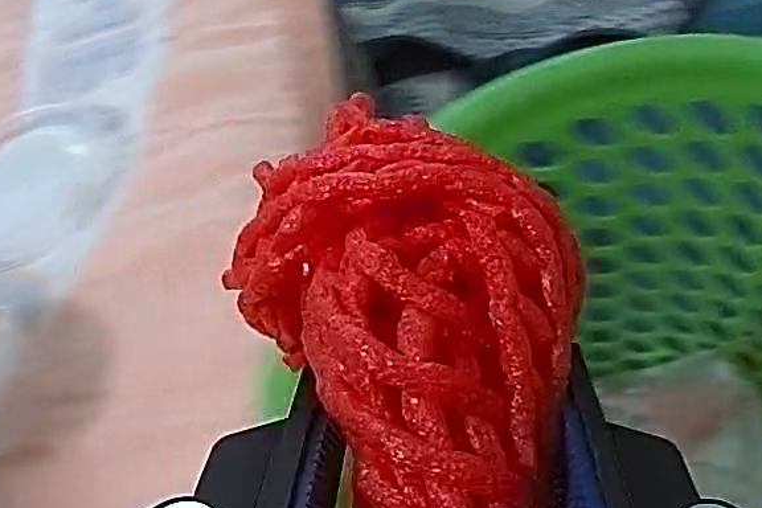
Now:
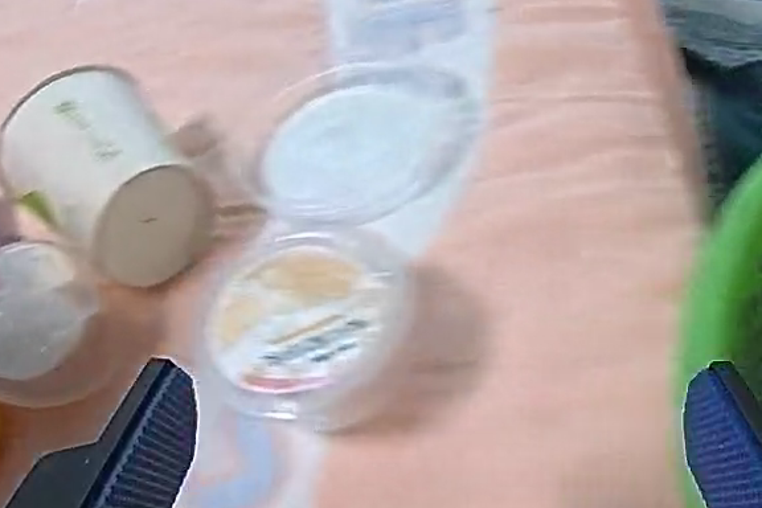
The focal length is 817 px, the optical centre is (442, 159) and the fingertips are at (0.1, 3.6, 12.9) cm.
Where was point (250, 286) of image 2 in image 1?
out of view
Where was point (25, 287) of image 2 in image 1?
out of view
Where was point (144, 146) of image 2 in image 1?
out of view
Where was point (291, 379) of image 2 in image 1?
out of view
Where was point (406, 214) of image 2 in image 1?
[60, 252]
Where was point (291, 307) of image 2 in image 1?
out of view
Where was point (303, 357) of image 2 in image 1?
out of view
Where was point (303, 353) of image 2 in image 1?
out of view
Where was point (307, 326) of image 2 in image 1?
out of view
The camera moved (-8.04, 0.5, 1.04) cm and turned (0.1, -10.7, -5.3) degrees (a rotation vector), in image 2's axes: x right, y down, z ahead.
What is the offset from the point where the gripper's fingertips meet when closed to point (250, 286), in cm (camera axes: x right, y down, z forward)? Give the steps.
Match in image 1: out of view, so can't triangulate
Depth by eye ≈ 24.4 cm
Right of the camera ≈ -5.9 cm
Down from the camera ≈ 3.9 cm
Offset = (right, down, depth) − fingertips = (-5.9, 3.9, 24.4) − (0.1, 3.6, 12.9) = (-6.0, 0.3, 11.5) cm
Between the fingers? no
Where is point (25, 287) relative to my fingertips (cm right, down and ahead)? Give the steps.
Match in image 1: out of view, so can't triangulate
Depth by eye ≈ 26.0 cm
Right of the camera ≈ -14.8 cm
Down from the camera ≈ 4.5 cm
Offset = (right, down, depth) − fingertips = (-14.8, 4.5, 26.0) − (0.1, 3.6, 12.9) = (-14.9, 0.9, 13.1) cm
Between the fingers? no
